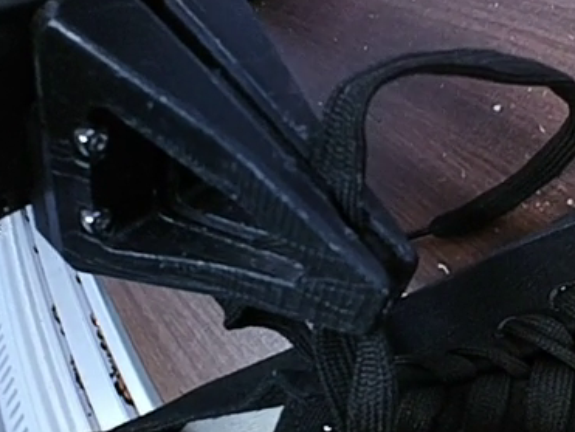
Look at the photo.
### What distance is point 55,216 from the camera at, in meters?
0.111 meters

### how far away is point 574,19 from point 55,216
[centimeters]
20.8 centimeters

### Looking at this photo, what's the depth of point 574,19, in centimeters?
18.9 centimeters

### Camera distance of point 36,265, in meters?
0.361 meters

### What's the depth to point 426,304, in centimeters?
15.2 centimeters

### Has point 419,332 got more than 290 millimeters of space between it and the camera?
No

